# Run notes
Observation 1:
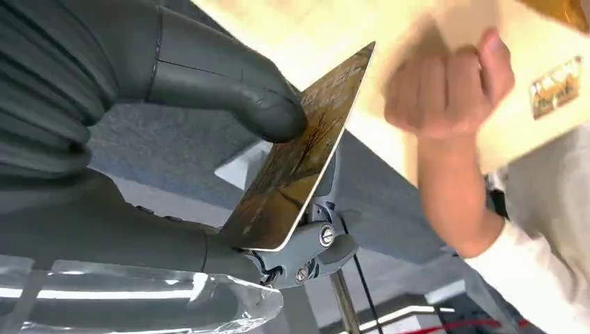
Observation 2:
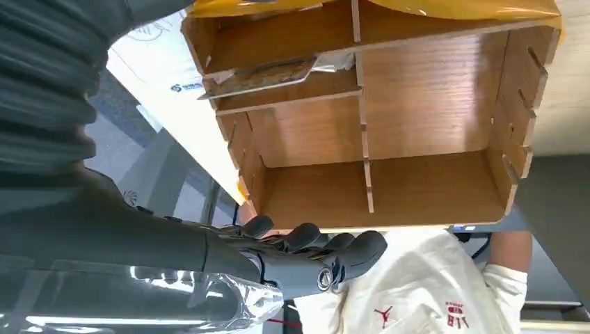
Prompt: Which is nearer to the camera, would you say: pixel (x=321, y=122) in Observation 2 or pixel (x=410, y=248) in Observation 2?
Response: Between pixel (x=321, y=122) in Observation 2 and pixel (x=410, y=248) in Observation 2, the one closer to the camera is pixel (x=321, y=122) in Observation 2.

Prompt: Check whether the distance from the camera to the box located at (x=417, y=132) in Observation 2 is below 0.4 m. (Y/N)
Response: Y

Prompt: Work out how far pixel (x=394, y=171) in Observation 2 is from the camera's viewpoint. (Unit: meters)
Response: In camera coordinates, pixel (x=394, y=171) in Observation 2 has a depth of 0.248 m.

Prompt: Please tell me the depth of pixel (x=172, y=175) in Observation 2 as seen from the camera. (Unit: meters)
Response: Pixel (x=172, y=175) in Observation 2 lies at roughly 1.361 m from the camera.

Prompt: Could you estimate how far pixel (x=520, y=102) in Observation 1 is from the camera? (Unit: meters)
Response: Measured from the camera, pixel (x=520, y=102) in Observation 1 is 0.376 m away.

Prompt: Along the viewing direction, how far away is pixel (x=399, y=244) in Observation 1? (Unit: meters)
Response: Pixel (x=399, y=244) in Observation 1 is at a depth of 3.034 m.

